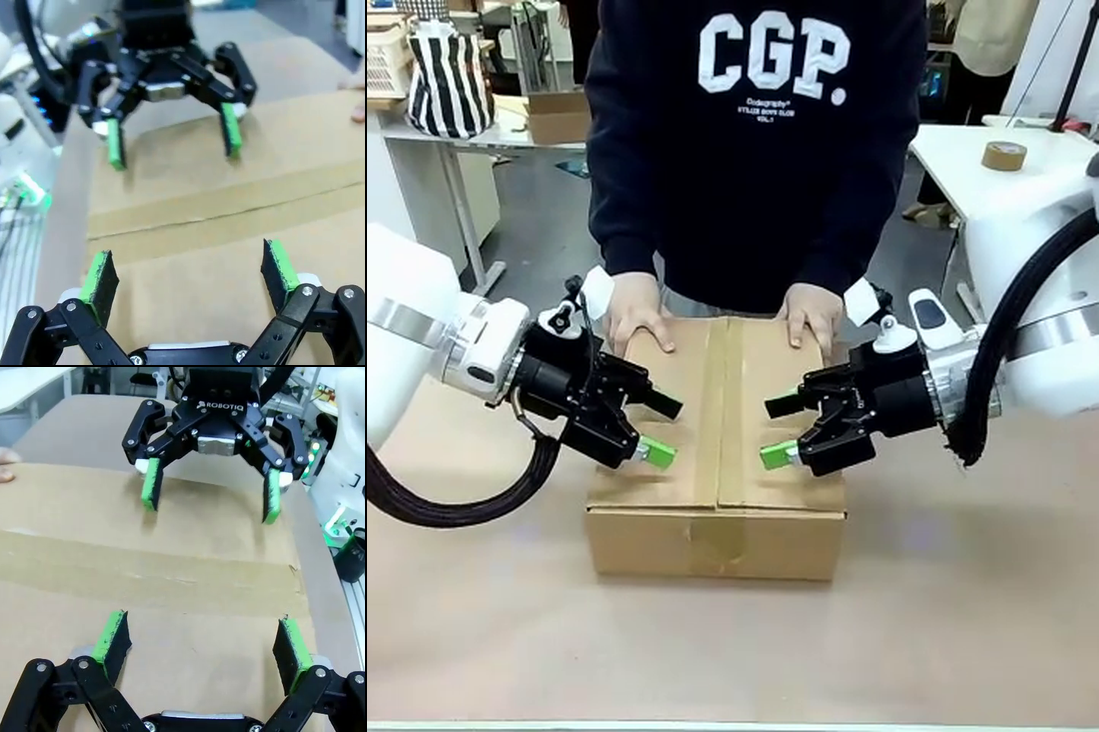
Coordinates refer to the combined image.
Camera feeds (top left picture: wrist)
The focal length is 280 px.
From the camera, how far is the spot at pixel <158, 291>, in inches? 6.7 in
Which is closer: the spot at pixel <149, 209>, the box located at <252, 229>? the box located at <252, 229>
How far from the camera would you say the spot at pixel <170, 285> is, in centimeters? 17.2 cm
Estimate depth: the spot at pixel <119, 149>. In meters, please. 0.211 m
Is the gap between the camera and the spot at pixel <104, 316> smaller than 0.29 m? yes
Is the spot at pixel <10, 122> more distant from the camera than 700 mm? no
